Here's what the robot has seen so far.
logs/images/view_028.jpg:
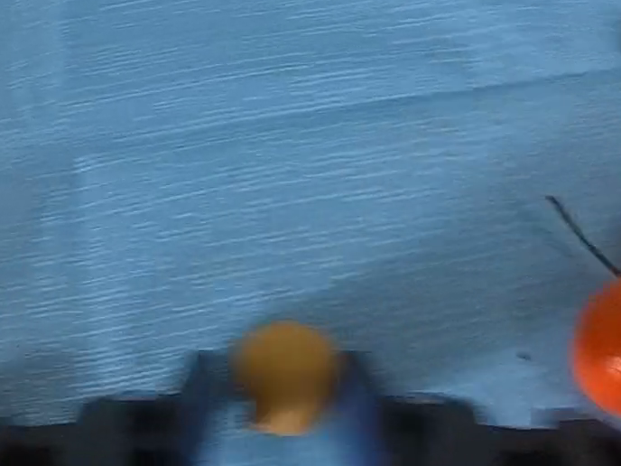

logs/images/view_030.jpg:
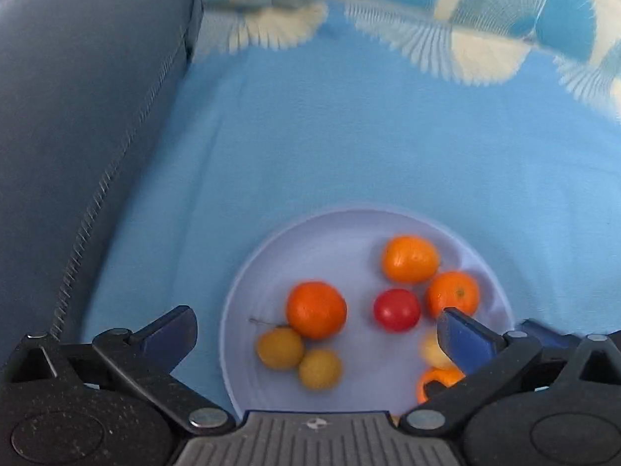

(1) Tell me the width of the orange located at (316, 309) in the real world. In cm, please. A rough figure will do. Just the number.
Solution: 4
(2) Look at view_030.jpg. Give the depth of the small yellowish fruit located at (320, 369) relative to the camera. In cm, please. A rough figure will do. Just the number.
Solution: 20
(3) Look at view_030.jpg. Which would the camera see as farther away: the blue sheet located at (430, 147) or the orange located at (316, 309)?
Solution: blue sheet
